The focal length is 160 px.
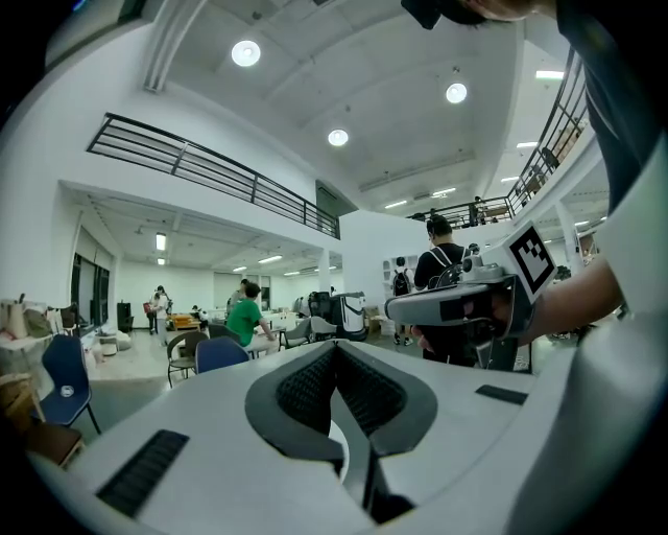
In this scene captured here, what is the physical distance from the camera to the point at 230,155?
2589 mm

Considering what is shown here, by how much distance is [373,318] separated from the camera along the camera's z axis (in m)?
3.72

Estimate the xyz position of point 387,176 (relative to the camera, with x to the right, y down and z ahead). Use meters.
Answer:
(2.398, -3.957, 6.396)

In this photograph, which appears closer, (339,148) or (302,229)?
(302,229)

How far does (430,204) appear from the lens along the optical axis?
787.9cm

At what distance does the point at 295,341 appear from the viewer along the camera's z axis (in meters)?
2.21

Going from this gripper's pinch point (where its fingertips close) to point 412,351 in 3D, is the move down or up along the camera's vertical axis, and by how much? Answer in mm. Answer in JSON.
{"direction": "down", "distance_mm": 1508}

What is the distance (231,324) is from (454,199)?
10.70 meters

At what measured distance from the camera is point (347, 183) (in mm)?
6287

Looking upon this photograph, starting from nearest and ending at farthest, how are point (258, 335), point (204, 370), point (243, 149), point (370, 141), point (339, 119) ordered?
point (204, 370)
point (258, 335)
point (243, 149)
point (339, 119)
point (370, 141)

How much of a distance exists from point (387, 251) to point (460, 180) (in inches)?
257.66

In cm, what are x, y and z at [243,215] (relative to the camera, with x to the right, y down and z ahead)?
(-169.9, -89.8, 265.3)

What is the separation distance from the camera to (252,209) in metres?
2.81

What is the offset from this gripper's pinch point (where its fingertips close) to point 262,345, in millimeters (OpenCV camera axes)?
(-977, 1047, 1770)

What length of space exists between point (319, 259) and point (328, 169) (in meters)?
3.35

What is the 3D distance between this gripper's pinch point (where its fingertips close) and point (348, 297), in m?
3.68

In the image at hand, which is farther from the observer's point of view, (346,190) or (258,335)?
(346,190)

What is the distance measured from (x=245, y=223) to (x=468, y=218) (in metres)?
7.51

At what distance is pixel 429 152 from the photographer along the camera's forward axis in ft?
16.11

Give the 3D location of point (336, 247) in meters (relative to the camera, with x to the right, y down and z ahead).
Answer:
(0.069, -0.557, 5.251)

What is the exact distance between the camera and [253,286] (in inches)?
84.64

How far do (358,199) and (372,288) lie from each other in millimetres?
4652

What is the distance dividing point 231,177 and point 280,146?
193.5 cm

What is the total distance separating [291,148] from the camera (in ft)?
12.58

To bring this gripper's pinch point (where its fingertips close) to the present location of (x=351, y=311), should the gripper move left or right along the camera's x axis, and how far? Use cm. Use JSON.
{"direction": "right", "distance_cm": 38.6}

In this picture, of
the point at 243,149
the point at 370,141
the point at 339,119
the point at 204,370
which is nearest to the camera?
the point at 204,370

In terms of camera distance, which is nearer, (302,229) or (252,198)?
(252,198)
